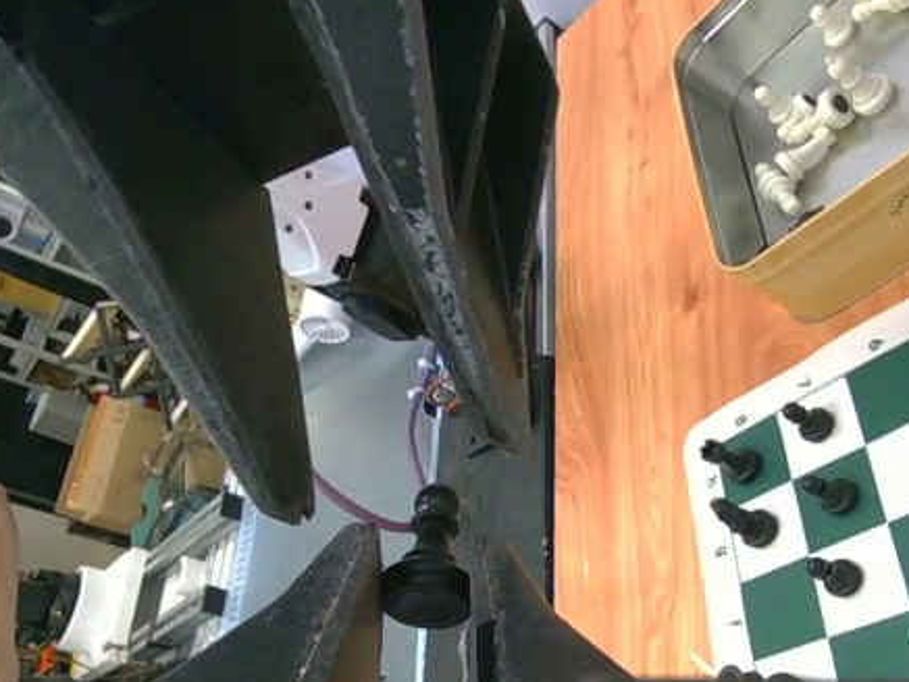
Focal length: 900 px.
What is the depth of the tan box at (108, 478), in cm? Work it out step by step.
Actual size: about 51.5 cm
Endpoints: (95, 524), (130, 402)
Size in the image = sqrt((130 - 95)^2 + (524 - 402)^2) = 127 px
Distance from the camera = focal length * actual size / size in the image = 900 * 51.5 / 127 = 365.0 cm
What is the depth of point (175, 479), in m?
3.19
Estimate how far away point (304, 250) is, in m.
0.54
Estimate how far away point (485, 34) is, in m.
0.15
